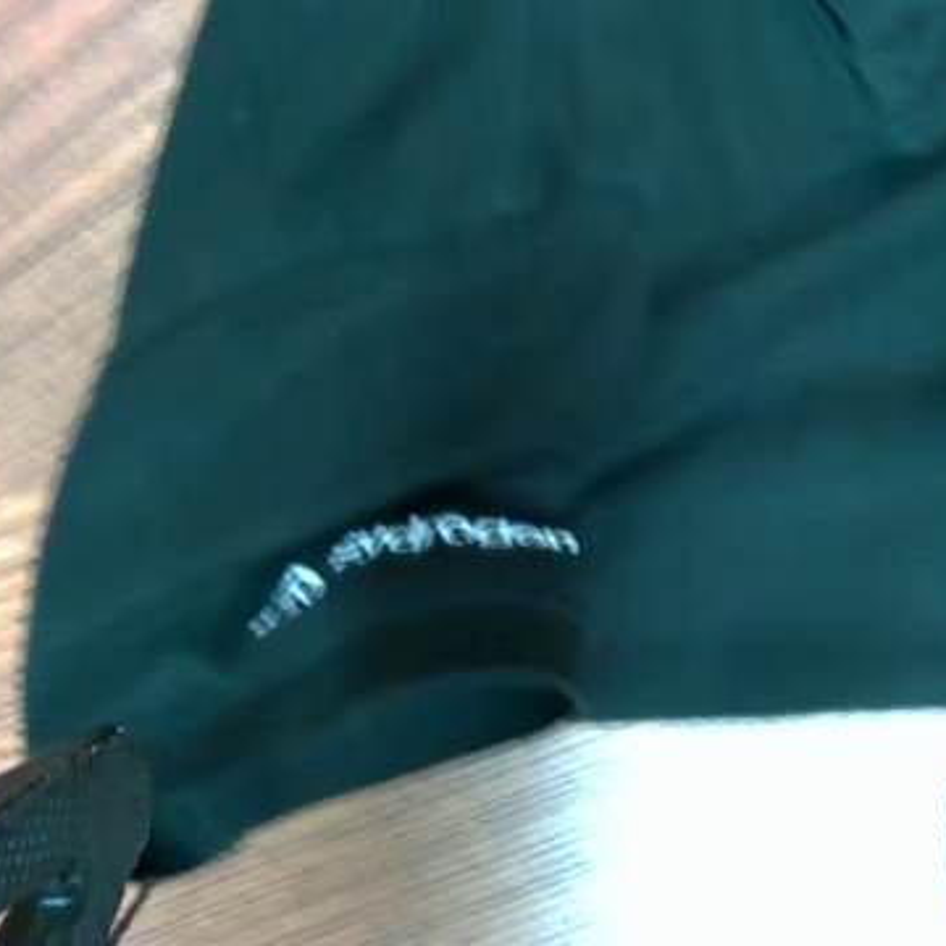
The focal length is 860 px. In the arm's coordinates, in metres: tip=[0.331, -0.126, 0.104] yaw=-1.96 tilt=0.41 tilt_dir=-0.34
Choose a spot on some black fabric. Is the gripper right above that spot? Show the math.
Black fabric: pixel (765, 345)
Going straight down, the gripper lands at: (563, 602)
Offset right in the picture: about 0.048 m
Offset up in the picture: about 0.061 m
Picture right, in the arm's axes = (cos(yaw), sin(yaw)) = (cos(-1.96), sin(-1.96)) = (-0.379, -0.925)
Picture up, in the arm's axes = (-sin(yaw), cos(yaw)) = (0.925, -0.379)
Move = offset right * picture right + offset up * picture up = 0.048 * (-0.379, -0.925) + 0.061 * (0.925, -0.379) = (0.038, -0.068) m
Goal = tip + move = (0.331, -0.126) + (0.038, -0.068) = (0.369, -0.194) m
Distance to move = sqrt(0.038^2 + (-0.068)^2) = 0.078 m
Lined up (within 0.02 m)? 0.078 >= 0.02, so no
